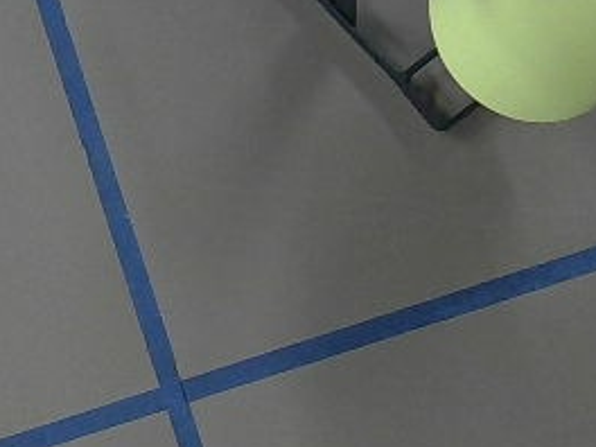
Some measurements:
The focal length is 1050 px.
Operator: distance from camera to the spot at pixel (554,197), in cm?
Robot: 44.1 cm or so.
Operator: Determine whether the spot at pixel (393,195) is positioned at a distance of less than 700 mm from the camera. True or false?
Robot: true
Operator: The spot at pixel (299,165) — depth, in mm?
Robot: Its depth is about 447 mm.
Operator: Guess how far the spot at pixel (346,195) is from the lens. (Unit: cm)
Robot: Maybe 44.5 cm.
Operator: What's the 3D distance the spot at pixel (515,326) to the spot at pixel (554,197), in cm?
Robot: They're about 5.5 cm apart.
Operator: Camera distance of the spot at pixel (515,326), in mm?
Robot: Estimated at 436 mm.
